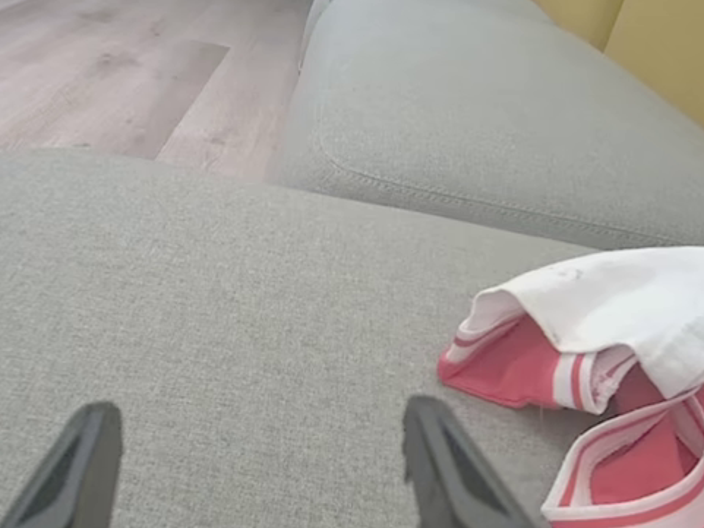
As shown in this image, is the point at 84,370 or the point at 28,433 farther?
the point at 84,370

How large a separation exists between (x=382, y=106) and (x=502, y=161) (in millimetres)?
143

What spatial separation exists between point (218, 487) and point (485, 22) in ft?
3.877

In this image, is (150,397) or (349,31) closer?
(150,397)

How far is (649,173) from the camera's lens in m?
0.749

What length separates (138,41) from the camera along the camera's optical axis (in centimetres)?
223.6

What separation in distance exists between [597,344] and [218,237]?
0.204 m

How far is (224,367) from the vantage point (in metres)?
0.286

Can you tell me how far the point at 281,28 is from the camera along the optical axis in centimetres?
282.1

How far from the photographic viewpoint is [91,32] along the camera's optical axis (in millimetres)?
2209

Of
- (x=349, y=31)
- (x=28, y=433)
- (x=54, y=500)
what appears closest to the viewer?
(x=54, y=500)

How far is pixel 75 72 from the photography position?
1820mm

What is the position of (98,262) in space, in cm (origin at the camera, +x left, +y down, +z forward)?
(12.4, -0.1, 34.2)

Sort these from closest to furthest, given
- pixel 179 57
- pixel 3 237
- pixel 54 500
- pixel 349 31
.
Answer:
1. pixel 54 500
2. pixel 3 237
3. pixel 349 31
4. pixel 179 57

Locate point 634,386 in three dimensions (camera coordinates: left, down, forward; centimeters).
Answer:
(-11.2, 5.0, 29.7)

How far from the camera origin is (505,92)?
0.874 metres

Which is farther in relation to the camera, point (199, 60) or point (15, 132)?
point (199, 60)

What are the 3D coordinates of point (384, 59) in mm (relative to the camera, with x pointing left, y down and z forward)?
(-37, -255, 952)

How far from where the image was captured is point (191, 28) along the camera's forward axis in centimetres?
251.9

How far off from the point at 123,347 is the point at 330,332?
0.305ft

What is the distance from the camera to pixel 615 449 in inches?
10.78

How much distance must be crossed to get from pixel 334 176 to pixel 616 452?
442mm

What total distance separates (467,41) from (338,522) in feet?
3.243
